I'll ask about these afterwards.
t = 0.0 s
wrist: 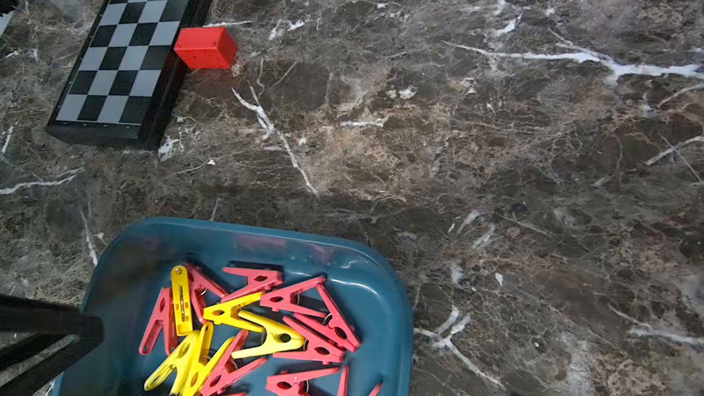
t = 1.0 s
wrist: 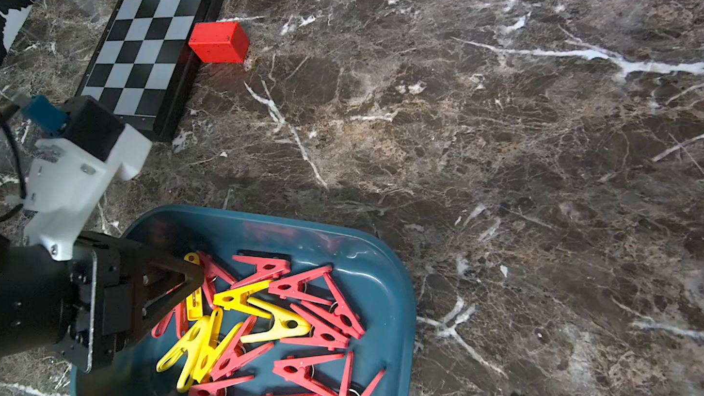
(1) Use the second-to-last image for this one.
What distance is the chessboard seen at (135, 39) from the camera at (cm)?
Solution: From the lens, the chessboard seen at (135, 39) is about 38.6 cm away.
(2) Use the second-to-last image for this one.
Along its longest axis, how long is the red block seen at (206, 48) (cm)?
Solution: Based on the photo, the length of the red block seen at (206, 48) is estimated at 6.9 cm.
